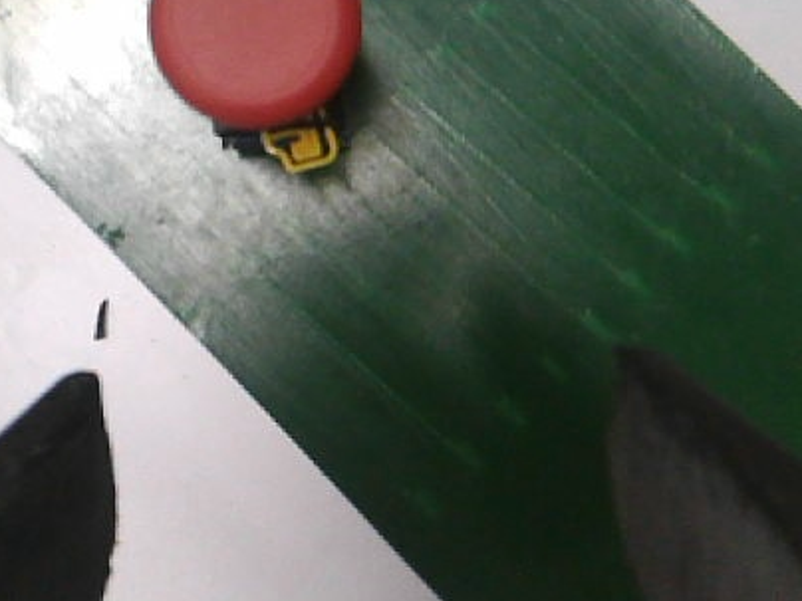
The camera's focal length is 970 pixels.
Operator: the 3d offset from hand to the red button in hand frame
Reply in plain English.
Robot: The red button is 0.02 m left, 0.04 m up and 0.06 m forward.
